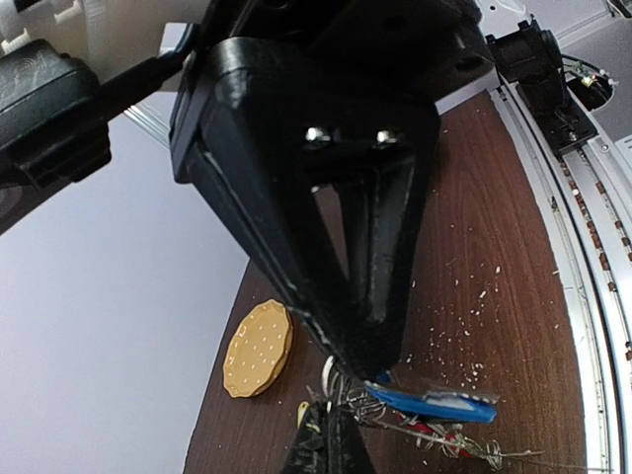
the blue tag at pixel (434,403) distance to camera (m): 0.092
nearest pick (the spot at pixel (601,194), the spot at pixel (260,183)): spot at pixel (260,183)
nearer to lens (the spot at pixel (409,140) / the spot at pixel (78,342)): spot at pixel (409,140)
Euclidean distance the blue tag at pixel (434,403) to the spot at pixel (514,365) (m): 0.232
farthest of the spot at pixel (201,22) and the spot at pixel (136,144): spot at pixel (136,144)
